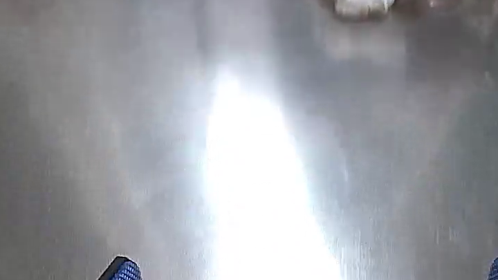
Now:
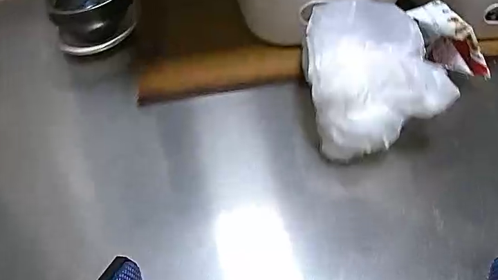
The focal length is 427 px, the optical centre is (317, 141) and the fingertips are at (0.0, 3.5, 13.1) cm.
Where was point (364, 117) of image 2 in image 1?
out of view
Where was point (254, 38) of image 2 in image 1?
out of view
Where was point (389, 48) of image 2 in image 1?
out of view
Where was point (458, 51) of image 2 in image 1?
out of view
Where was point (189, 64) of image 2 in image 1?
out of view
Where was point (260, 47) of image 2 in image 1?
out of view
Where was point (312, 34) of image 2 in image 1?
out of view
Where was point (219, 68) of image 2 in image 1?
out of view
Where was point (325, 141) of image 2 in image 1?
[338, 0]
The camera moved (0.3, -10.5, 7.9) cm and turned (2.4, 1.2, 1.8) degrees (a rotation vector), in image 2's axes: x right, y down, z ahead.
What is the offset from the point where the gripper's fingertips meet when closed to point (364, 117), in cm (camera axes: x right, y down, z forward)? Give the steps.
Match in image 1: out of view, so can't triangulate
Depth ≈ 26.2 cm
Right of the camera = (x - centre x) * depth / focal length = (364 - 317) * 26.2 / 427 = 2.9 cm
Down from the camera = (y - centre y) * depth / focal length = (117 - 141) * 26.2 / 427 = -1.5 cm
From the fingertips = (right, down, depth) - fingertips = (2.9, -1.5, 26.2) - (0.0, 3.5, 13.1) = (2.9, -5.0, 13.1) cm
Between the fingers? no
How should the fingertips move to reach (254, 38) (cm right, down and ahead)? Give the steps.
Match in image 1: out of view, so can't triangulate
Depth ≈ 34.9 cm
Right of the camera ≈ -5.3 cm
Down from the camera ≈ -8.7 cm
From the fingertips = (right, down, depth) - fingertips = (-5.3, -8.7, 34.9) - (0.0, 3.5, 13.1) = (-5.3, -12.2, 21.8) cm
Between the fingers? no
